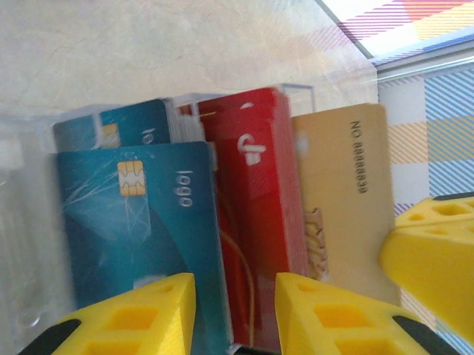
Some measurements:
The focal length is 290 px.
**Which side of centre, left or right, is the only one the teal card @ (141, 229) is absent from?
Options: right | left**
right

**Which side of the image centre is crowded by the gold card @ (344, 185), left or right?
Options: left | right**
right

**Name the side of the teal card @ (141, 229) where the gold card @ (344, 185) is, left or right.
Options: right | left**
right

